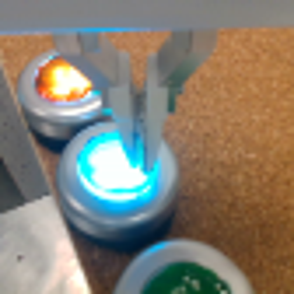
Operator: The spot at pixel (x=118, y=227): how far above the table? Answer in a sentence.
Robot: Its height is 3.1 cm.
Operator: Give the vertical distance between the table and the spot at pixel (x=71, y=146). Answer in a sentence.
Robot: It's 3.7 cm up.
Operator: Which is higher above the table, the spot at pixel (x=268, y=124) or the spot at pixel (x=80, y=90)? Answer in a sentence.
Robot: It's the spot at pixel (x=80, y=90).
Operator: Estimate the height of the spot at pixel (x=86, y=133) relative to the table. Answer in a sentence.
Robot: Its height is 3.7 cm.
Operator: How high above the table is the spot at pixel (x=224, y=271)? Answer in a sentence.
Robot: Its height is 3.4 cm.
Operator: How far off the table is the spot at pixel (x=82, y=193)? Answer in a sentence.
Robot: It's 3.8 cm up.
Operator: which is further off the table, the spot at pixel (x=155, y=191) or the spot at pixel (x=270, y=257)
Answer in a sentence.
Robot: The spot at pixel (x=155, y=191) is higher.
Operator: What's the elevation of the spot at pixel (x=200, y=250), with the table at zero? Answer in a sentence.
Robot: It's 3.4 cm up.
